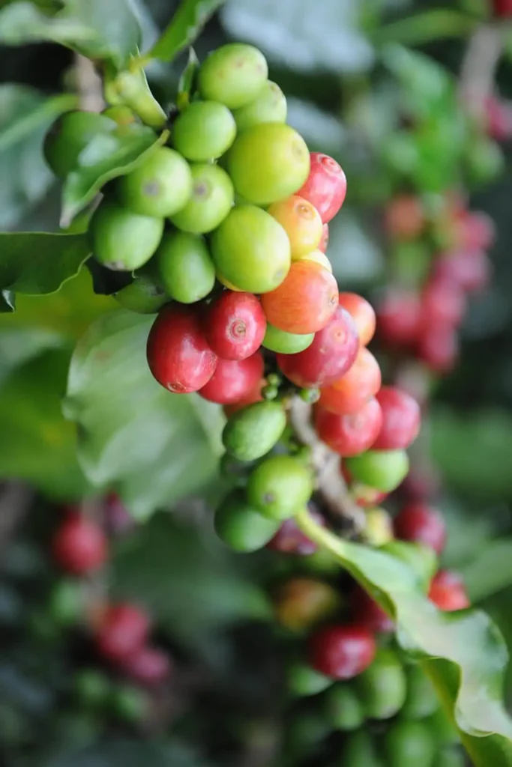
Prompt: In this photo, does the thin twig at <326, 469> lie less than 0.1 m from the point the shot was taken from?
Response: no

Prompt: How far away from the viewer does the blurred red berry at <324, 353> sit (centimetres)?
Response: Close to 19.7 cm.

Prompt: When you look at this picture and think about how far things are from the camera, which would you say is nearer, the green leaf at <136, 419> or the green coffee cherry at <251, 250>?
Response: the green coffee cherry

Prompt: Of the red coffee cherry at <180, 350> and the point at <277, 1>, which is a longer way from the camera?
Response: The point at <277, 1> is the farther one.

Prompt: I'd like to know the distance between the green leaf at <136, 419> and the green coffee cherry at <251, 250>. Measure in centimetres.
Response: Just about 8.5 cm.

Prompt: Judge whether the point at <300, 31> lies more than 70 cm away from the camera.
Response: no

